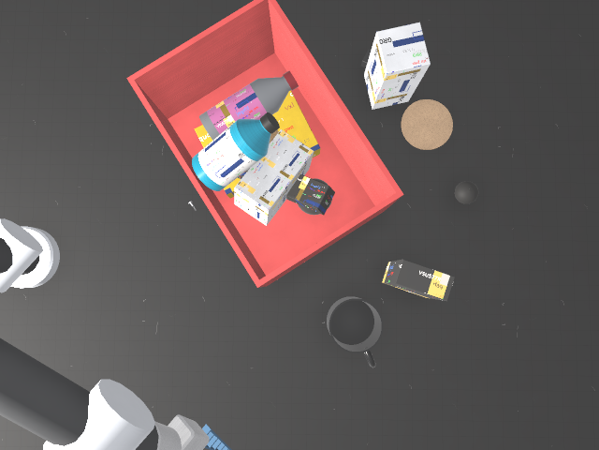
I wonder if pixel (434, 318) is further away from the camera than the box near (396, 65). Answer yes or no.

yes

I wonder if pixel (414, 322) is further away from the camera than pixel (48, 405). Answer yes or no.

yes

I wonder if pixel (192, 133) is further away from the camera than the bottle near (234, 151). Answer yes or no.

yes

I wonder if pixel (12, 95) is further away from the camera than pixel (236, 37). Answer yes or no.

yes

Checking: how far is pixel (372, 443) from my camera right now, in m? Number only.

1.039

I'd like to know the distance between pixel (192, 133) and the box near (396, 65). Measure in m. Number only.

0.413

